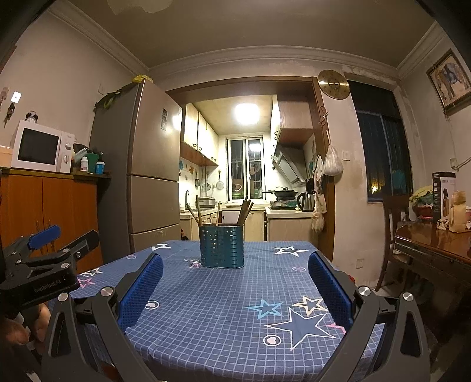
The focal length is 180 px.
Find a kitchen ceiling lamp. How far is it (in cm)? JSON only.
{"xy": [246, 113], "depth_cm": 273.7}
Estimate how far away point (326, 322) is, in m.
0.233
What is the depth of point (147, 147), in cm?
106.1
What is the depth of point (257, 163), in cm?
381.0
